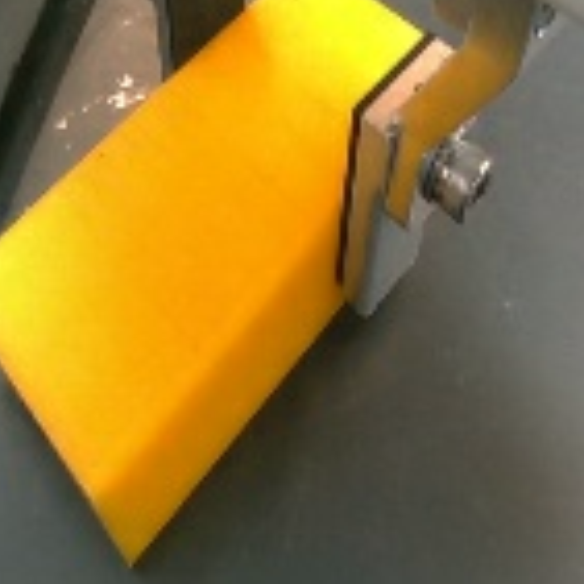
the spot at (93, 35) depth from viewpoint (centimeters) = 19.1
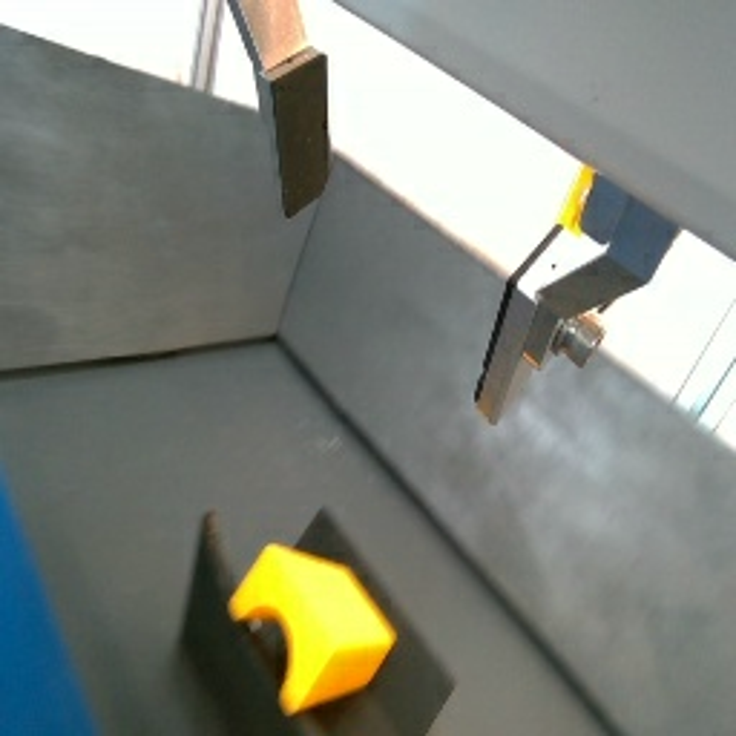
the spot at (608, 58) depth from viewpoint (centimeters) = 6.4
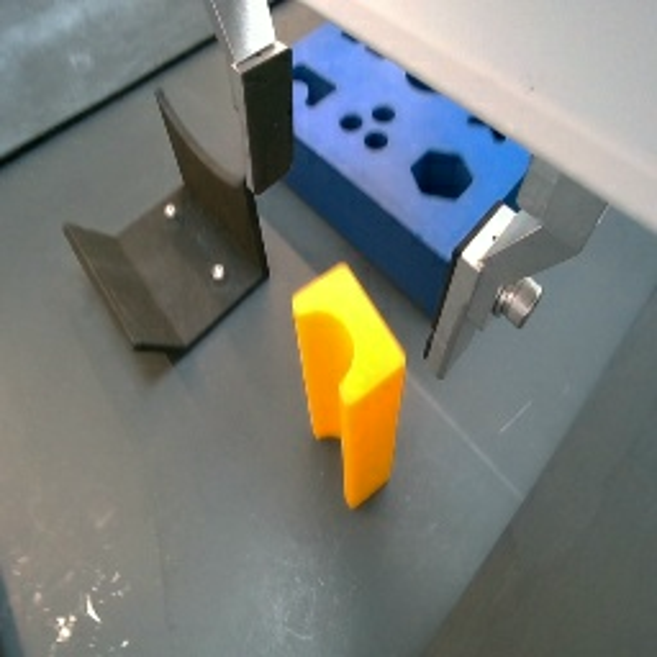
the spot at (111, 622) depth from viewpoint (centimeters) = 21.7
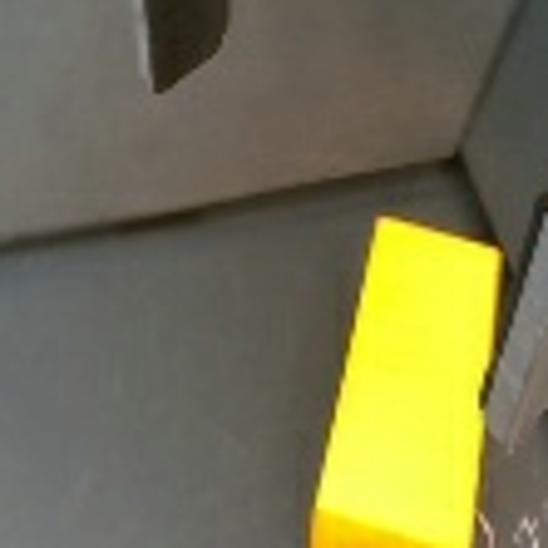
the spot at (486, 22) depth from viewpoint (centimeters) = 34.3
